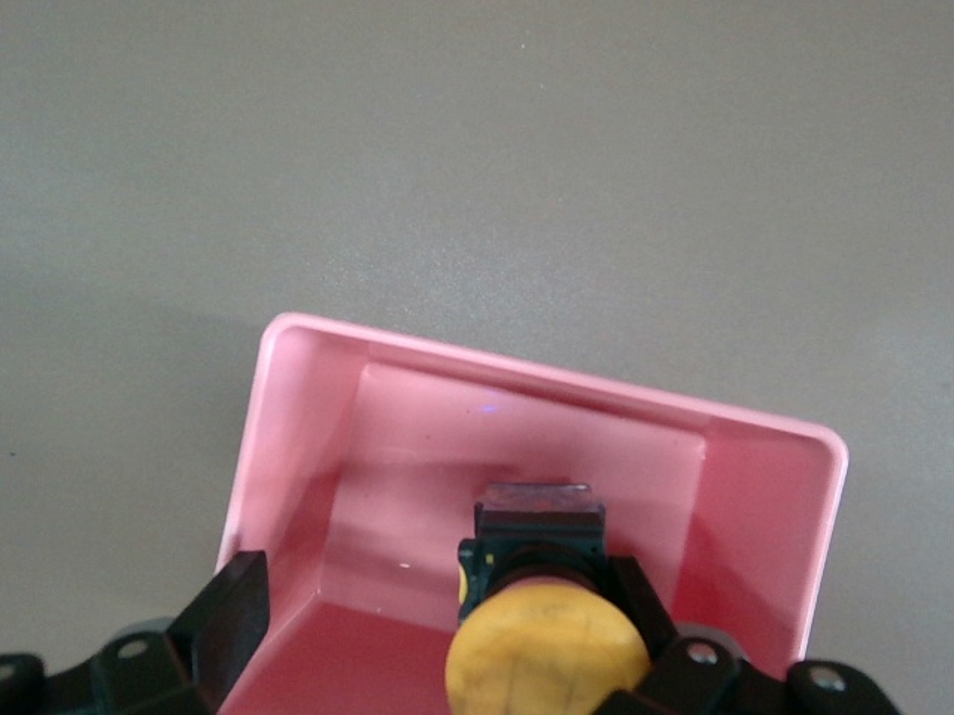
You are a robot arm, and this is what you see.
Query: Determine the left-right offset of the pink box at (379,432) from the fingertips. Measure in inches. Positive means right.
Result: -1.0
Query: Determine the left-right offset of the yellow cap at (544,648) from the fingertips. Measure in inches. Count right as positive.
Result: 0.9
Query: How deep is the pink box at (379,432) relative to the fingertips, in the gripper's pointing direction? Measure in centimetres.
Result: 4.9
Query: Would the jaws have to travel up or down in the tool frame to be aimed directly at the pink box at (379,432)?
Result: up
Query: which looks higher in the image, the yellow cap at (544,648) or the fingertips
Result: the fingertips
